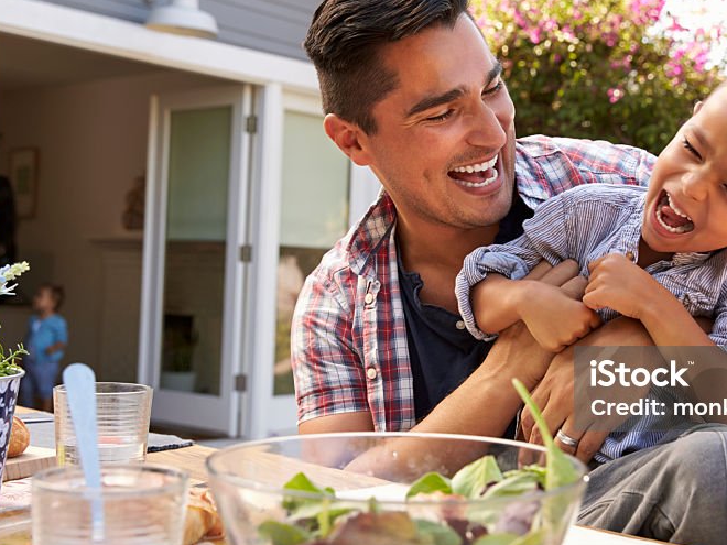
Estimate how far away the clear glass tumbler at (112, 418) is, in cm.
109.8
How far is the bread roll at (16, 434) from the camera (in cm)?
130.9
